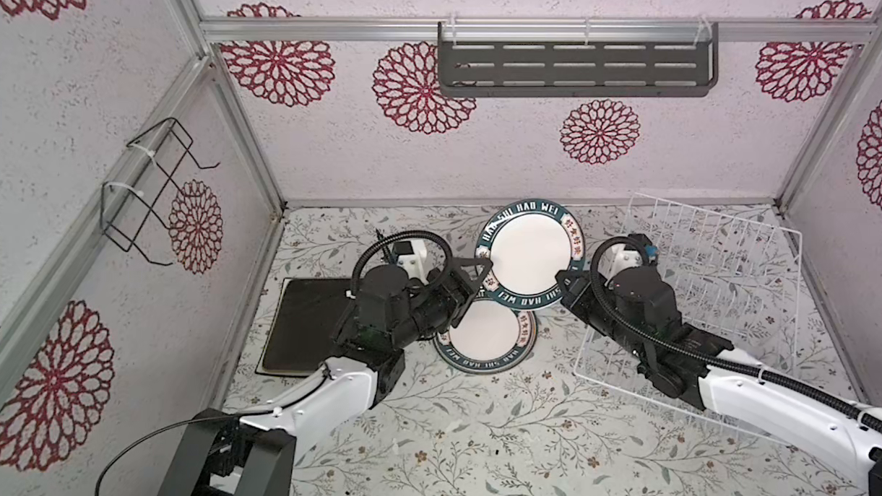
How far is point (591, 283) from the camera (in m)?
0.718
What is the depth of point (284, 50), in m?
0.984
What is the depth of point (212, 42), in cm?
94.5
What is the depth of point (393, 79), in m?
1.036
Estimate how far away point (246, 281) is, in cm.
115.7
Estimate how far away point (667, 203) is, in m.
1.088
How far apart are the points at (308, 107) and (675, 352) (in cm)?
86.5
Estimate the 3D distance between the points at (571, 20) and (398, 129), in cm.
41.3
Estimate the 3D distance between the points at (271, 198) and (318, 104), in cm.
28.3
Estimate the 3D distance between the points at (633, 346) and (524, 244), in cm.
26.8
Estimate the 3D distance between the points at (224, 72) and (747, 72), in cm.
99.1
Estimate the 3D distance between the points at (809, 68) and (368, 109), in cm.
86.5
